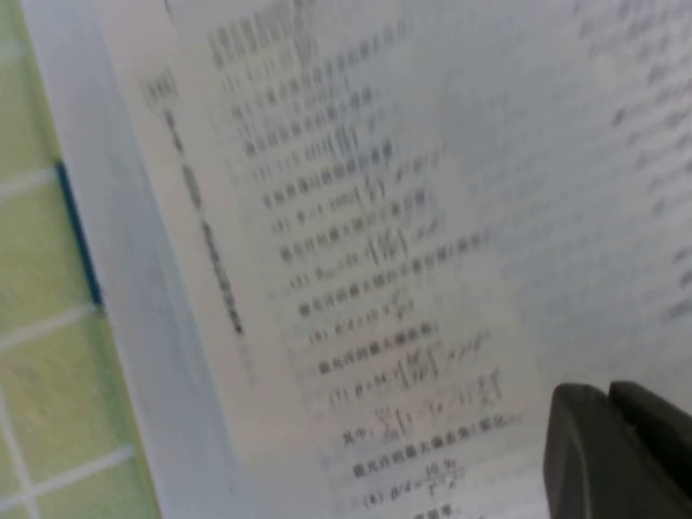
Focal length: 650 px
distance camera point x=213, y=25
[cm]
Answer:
Roughly 18.1 centimetres from the viewpoint.
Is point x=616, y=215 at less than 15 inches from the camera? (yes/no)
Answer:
Yes.
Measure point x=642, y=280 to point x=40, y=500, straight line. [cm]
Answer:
Around 16.9 centimetres.
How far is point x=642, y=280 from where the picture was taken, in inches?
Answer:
Looks like 5.8 inches.
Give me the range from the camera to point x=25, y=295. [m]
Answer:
Roughly 0.196 metres from the viewpoint.
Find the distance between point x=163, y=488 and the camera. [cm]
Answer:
I'd estimate 17.8 centimetres.
